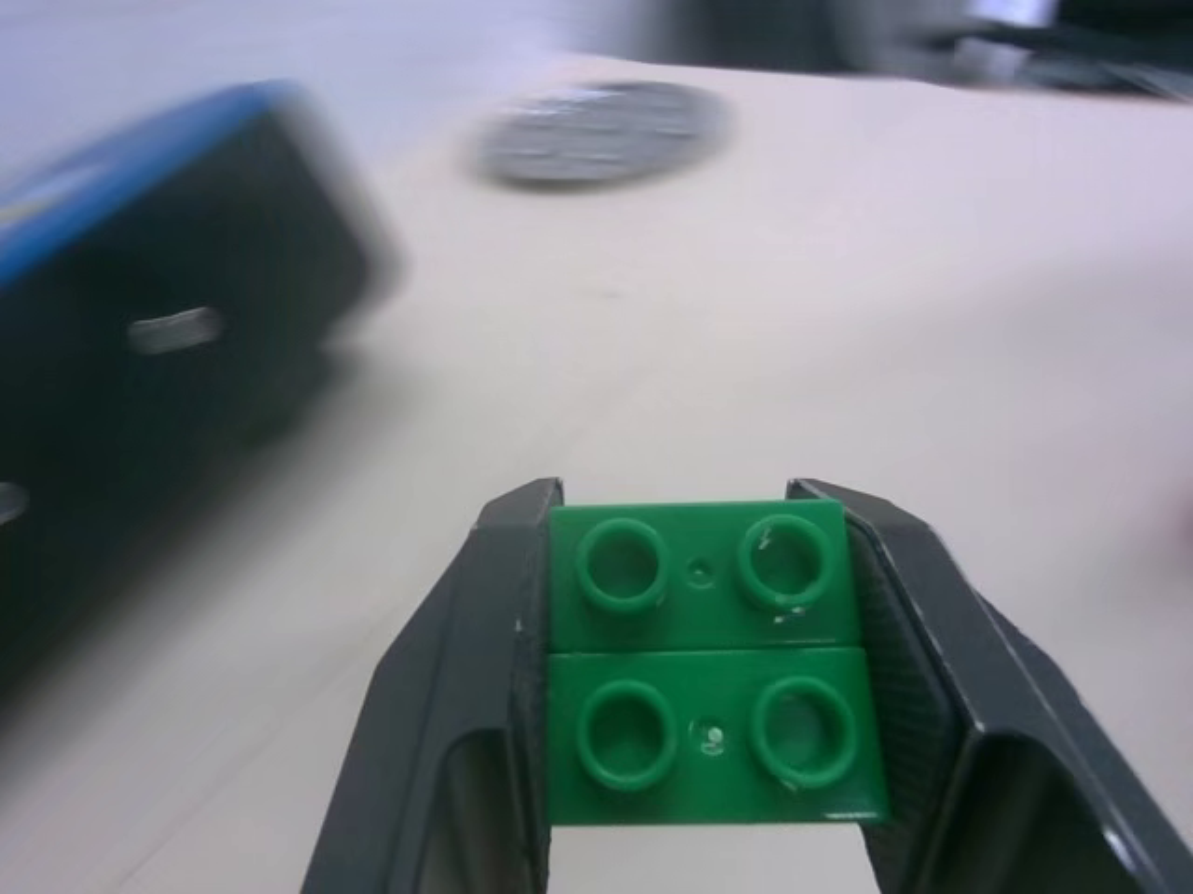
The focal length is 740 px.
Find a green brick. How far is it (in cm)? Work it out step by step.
Location: (660, 736)
Opposite edges: (715, 651), (717, 821)
Size in the image = √((717 - 715)² + (821 - 651)²) = 170 px
Actual size ≈ 1.6 cm
Distance = focal length × actual size / size in the image = 740 × 1.6 / 170 = 7.0 cm
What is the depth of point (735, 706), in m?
0.073
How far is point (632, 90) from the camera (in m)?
0.664
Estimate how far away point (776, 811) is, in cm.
7.0
